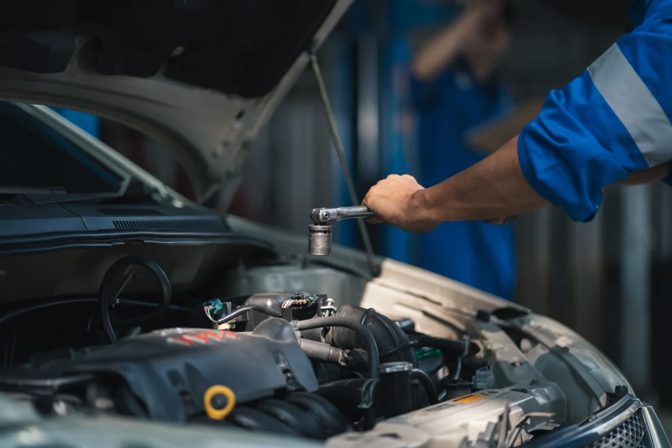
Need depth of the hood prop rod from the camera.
About 241 cm.
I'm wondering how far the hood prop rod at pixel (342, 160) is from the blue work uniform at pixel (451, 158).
About 135 cm.
